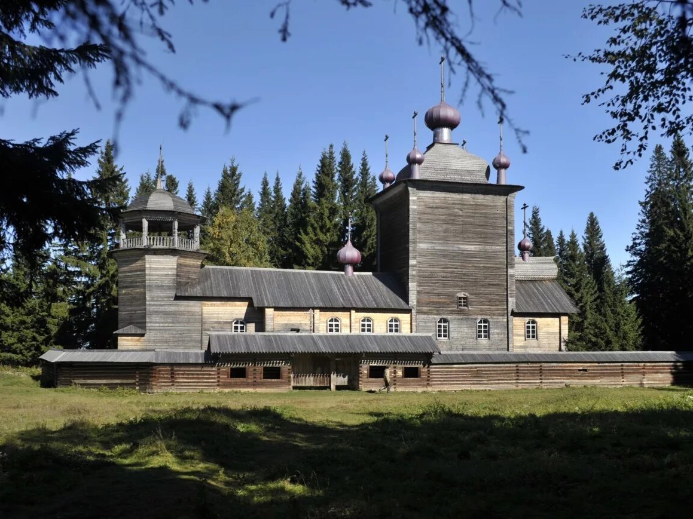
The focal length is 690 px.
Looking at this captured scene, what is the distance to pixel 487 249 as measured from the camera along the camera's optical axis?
4050cm

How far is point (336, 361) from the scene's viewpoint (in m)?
36.6

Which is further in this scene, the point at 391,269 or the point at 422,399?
the point at 391,269

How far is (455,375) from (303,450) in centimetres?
2135

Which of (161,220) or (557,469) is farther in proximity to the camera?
(161,220)

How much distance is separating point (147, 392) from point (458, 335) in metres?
17.3

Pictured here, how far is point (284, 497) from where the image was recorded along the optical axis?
11531 millimetres

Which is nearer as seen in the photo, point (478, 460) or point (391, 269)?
point (478, 460)

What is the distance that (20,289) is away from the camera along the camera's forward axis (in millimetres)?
9865

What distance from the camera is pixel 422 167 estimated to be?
40502 mm

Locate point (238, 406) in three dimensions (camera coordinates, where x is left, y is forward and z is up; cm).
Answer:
(403, 2598, -551)

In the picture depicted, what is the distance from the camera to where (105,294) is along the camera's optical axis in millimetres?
50055

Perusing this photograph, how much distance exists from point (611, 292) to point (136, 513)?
50826 millimetres

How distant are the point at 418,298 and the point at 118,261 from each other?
54.0 feet

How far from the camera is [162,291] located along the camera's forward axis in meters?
35.9

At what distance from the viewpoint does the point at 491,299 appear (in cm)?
4019

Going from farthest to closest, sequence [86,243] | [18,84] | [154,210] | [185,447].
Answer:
[154,210] > [185,447] > [86,243] > [18,84]

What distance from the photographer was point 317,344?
34.8 meters

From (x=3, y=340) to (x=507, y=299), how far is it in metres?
31.6

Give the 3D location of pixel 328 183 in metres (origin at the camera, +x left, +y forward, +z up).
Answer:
(1.66, 64.19, 7.09)

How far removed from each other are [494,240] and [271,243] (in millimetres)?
39206

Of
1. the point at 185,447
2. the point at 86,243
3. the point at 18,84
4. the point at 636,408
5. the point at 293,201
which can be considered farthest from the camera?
the point at 293,201

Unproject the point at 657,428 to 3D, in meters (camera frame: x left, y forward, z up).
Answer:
(-7.69, 17.14, -4.18)
